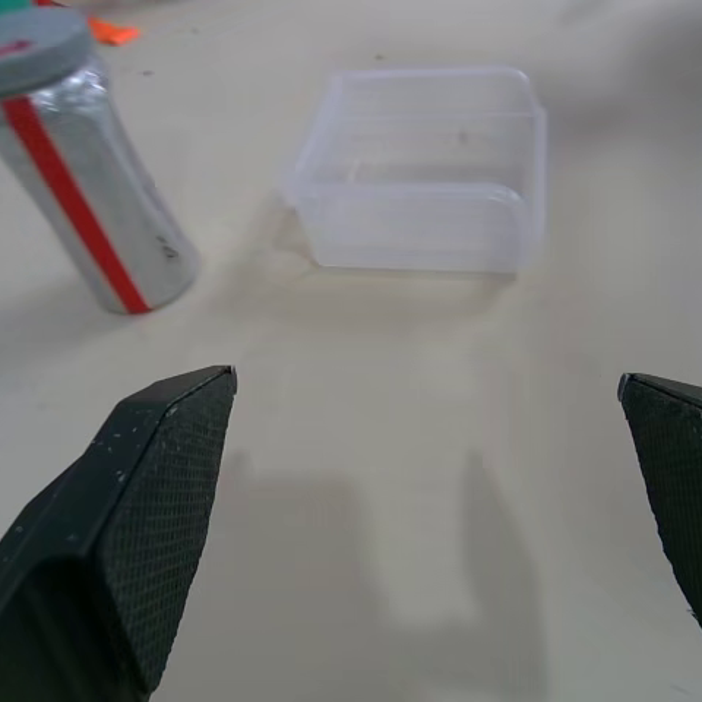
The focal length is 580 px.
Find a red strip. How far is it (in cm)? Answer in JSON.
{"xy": [24, 117], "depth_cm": 17.9}
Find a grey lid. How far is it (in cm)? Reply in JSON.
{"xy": [16, 51], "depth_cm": 17.0}
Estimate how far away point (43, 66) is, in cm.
17.3
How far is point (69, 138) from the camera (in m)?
0.188
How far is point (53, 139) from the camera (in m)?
0.186
